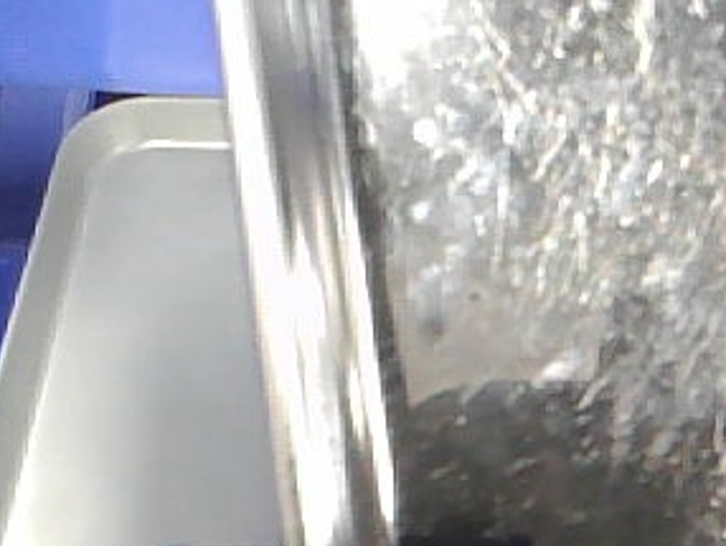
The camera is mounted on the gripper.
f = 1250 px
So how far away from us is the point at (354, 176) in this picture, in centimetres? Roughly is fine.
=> Approx. 15 centimetres.
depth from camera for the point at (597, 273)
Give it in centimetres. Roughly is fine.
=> Approx. 16 centimetres.
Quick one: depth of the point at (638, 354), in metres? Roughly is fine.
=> Approx. 0.16 metres.
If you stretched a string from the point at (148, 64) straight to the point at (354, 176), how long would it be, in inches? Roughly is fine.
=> Approx. 13 inches.
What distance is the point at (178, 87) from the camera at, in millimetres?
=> Approx. 462 millimetres.
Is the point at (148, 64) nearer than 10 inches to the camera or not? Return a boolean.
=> False
